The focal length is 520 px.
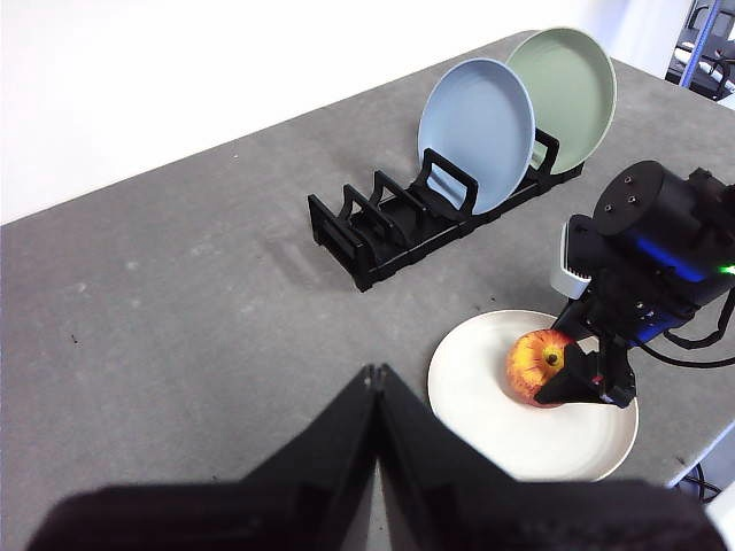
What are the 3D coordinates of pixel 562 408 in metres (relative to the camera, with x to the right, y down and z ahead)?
(0.184, 0.131, 0.519)

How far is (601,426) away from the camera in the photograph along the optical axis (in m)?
0.50

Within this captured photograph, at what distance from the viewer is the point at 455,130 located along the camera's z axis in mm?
713

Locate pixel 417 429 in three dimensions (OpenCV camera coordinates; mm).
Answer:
(7, 28, 94)

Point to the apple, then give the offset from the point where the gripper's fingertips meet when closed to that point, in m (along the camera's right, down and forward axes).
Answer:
[539,363], offset (0.155, 0.056, 0.364)

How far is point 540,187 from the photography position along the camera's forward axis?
2.438ft

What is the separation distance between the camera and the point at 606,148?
82.4cm

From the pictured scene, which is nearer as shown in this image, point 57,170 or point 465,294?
point 465,294

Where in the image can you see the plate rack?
[396,224]

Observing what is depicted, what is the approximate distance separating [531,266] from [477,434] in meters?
0.25

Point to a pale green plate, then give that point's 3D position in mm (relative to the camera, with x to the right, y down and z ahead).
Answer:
(569,80), at (267, -271, 726)

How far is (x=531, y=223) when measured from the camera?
71.6 centimetres

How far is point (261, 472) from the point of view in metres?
0.08

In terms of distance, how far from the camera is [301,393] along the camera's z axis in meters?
0.55

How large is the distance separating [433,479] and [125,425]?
21.16 inches

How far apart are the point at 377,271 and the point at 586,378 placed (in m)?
0.28

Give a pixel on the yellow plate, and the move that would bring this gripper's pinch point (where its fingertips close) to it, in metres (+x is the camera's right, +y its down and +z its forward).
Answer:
(494,419), offset (0.116, 0.114, 0.381)

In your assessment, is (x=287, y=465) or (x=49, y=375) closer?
(x=287, y=465)

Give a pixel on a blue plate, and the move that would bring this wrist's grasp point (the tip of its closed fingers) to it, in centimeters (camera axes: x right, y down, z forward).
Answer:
(477, 121), offset (13.4, -23.2, 55.8)

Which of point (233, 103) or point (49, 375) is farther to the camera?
point (233, 103)

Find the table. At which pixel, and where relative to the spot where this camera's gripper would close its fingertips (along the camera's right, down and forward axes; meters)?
[173,311], offset (-0.244, 0.016, 0.499)

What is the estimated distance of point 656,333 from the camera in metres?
0.42

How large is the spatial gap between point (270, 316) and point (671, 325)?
1.362 ft
